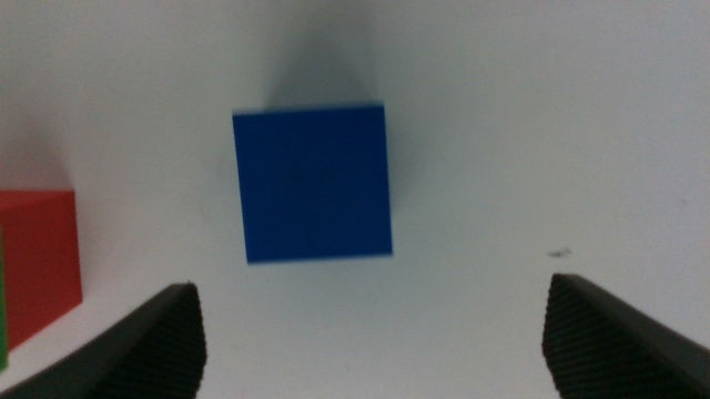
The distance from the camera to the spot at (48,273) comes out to 0.194 m.
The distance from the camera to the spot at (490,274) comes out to 0.217 m.
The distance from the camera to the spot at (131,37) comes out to 0.201 m.
